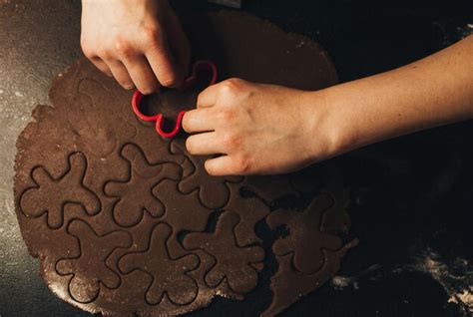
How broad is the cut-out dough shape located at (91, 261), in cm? 5.8cm
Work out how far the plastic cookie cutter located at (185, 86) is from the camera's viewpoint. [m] 0.592m
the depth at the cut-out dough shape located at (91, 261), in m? 0.596m
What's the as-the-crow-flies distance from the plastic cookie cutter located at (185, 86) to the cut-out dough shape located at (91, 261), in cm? 16.9cm
